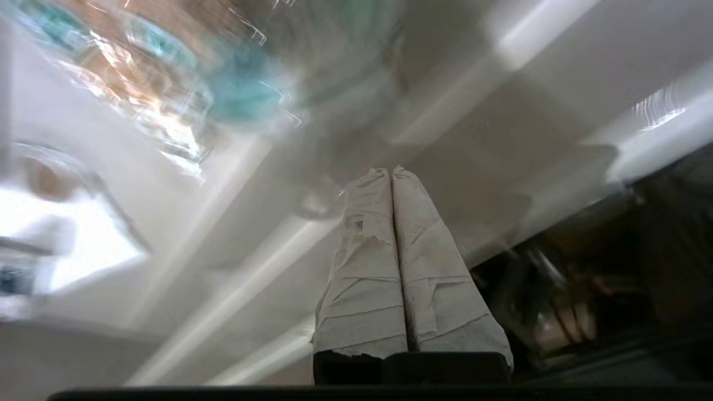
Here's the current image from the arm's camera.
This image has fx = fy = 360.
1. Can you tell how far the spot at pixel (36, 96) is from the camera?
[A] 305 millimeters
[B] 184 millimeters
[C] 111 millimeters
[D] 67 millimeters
A
